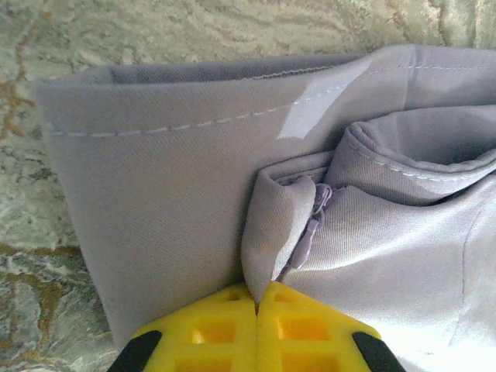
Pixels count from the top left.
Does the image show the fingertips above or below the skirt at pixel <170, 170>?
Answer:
below
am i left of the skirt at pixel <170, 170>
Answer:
nope
